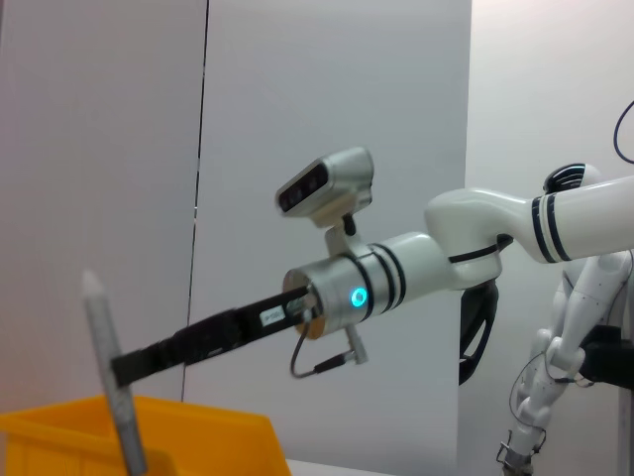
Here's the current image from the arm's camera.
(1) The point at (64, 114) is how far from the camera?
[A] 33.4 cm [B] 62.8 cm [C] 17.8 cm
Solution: B
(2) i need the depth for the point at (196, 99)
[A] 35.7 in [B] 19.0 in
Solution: A
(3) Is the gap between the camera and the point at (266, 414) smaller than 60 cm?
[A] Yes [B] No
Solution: B
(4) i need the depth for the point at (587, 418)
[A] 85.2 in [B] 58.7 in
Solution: A
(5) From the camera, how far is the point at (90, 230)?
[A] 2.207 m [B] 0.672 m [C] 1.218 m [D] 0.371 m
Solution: B
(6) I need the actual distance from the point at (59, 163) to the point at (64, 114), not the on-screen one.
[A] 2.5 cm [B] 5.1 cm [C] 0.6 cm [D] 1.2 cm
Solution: B
